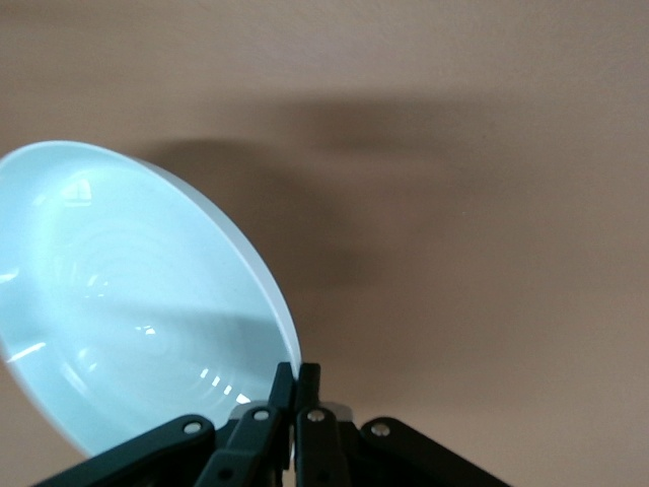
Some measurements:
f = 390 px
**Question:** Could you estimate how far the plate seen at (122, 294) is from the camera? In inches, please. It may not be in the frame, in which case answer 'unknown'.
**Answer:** About 7.5 in

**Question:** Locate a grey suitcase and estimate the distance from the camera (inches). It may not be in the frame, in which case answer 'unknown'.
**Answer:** unknown

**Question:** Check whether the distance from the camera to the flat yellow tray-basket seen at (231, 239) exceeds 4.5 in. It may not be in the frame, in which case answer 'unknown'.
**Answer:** unknown

